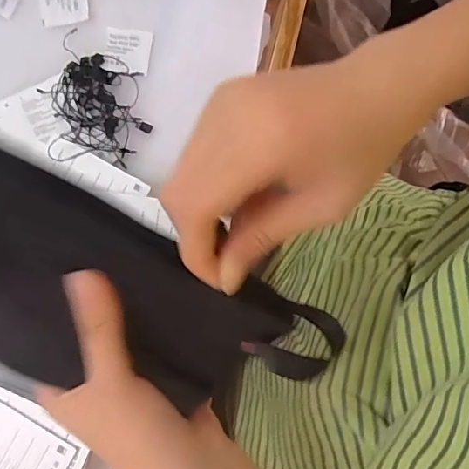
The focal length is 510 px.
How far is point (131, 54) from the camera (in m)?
0.427
